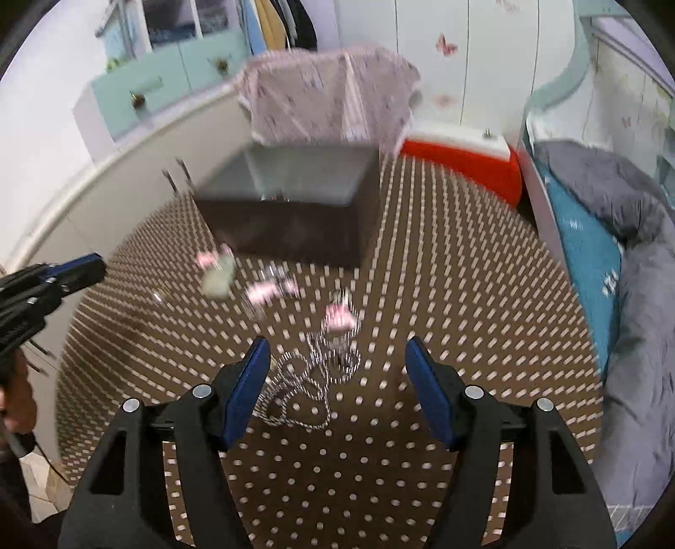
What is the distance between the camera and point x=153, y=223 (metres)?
0.299 metres.
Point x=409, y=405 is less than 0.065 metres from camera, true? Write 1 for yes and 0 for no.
0
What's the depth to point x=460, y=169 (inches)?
44.5 inches.
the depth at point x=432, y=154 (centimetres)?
113.8 centimetres.
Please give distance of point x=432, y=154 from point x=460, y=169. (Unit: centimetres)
16.4 centimetres.
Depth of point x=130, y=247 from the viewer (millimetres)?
274 millimetres.
